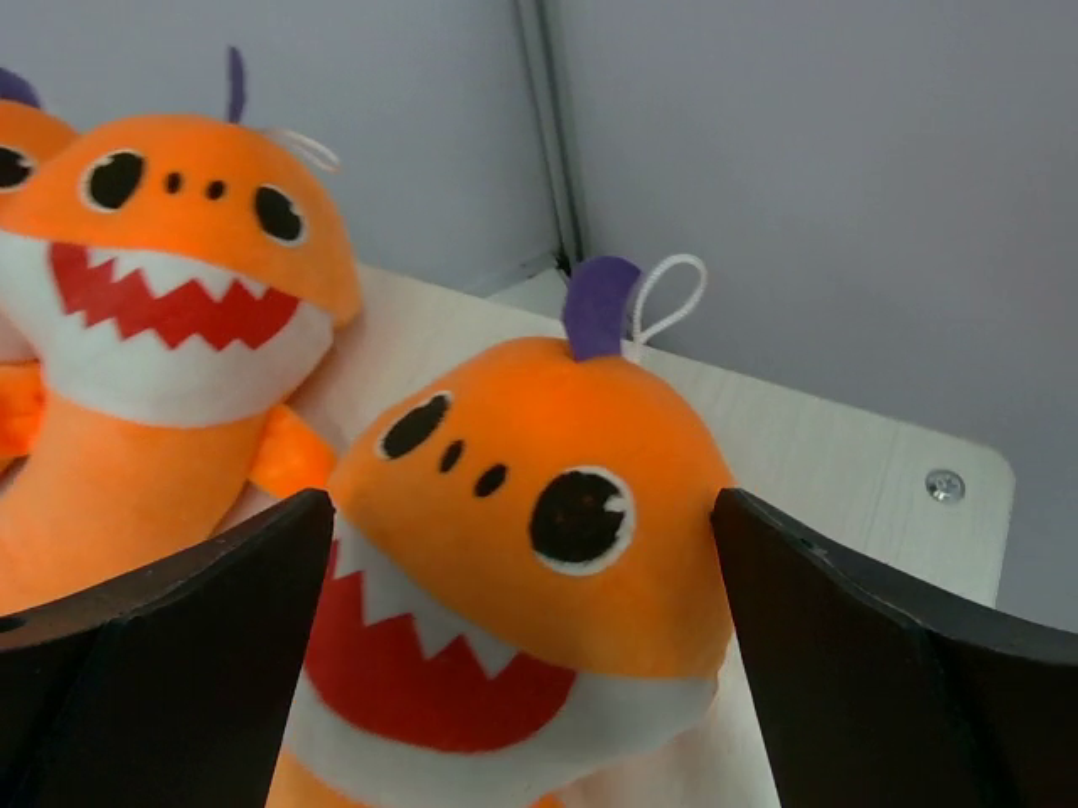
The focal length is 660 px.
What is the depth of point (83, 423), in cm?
20.5
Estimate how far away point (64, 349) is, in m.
0.206
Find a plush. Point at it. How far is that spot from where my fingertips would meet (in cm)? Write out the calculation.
Where the fingertips would meet: at (522, 499), depth ≈ 14.9 cm
Plush: at (522, 623), depth ≈ 13.3 cm
Forward = object depth - fingertip depth = 13.3 - 14.9 = -1.6 cm
Right of the fingertips ≈ 0.1 cm
Down from the fingertips ≈ 2.3 cm
Distance = √(forward² + right² + down²) = √((-1.6)² + 0.1² + 2.3²) = 2.8 cm
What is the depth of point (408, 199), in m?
0.621
